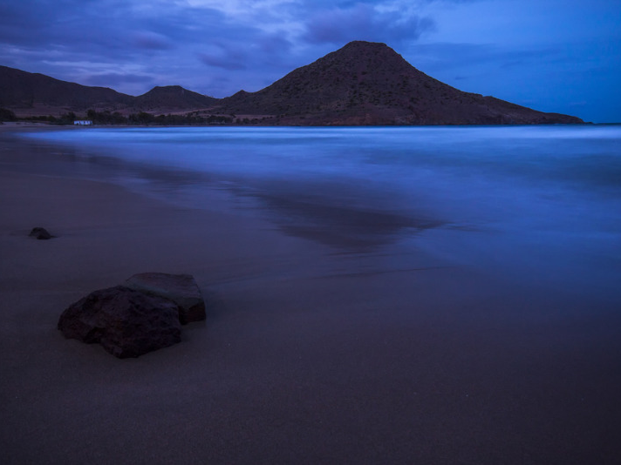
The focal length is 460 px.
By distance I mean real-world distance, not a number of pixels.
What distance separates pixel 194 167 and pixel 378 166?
5.35 metres

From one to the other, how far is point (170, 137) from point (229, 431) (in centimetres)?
3276

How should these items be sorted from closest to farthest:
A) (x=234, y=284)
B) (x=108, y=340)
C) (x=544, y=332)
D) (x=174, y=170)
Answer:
(x=108, y=340), (x=544, y=332), (x=234, y=284), (x=174, y=170)

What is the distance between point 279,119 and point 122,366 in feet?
257

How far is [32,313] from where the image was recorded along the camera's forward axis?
253 centimetres

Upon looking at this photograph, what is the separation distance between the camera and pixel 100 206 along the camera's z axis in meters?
5.75

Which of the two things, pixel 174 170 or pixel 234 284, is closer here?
pixel 234 284

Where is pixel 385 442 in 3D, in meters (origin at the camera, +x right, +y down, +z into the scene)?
(0.27, 0.77, 1.66)

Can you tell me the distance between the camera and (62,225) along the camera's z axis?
15.0 feet

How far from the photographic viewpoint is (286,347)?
2.30m

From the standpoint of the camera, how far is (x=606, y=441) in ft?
5.66

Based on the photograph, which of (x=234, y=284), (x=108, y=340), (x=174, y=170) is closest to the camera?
(x=108, y=340)

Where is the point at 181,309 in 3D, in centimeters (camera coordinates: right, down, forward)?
(-70, 42, 247)

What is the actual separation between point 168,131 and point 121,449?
4662 cm

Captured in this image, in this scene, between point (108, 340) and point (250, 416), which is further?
point (108, 340)

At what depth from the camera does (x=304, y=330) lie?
8.20 feet

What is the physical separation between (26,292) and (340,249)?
97.4 inches

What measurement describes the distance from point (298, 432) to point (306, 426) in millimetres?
43

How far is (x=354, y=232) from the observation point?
4912mm

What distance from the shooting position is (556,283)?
11.3 feet

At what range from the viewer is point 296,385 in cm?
198

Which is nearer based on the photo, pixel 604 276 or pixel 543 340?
pixel 543 340

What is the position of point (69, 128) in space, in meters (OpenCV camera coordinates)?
(-24.36, -10.53, 45.57)
